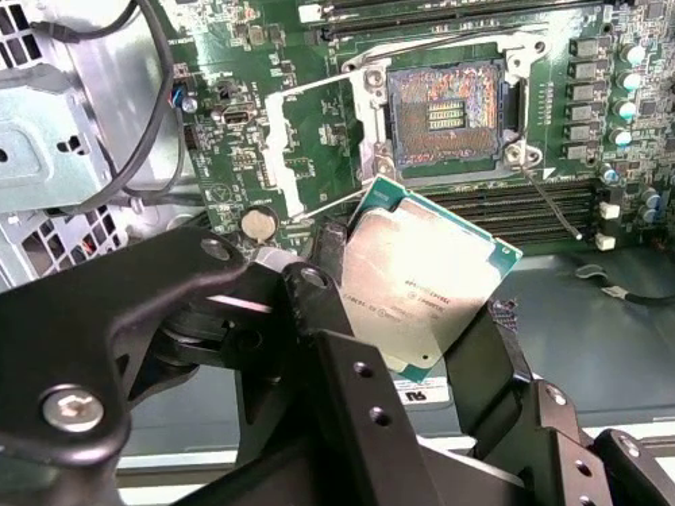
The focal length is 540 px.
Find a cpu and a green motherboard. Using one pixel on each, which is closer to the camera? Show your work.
Cpu: at (416, 285), depth ≈ 14.6 cm
Green motherboard: at (320, 143), depth ≈ 29.3 cm
Depths: 14.6 < 29.3
Closer to the camera: cpu
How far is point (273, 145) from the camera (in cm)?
24.1
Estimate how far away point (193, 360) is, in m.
0.10
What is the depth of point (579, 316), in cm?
28.6
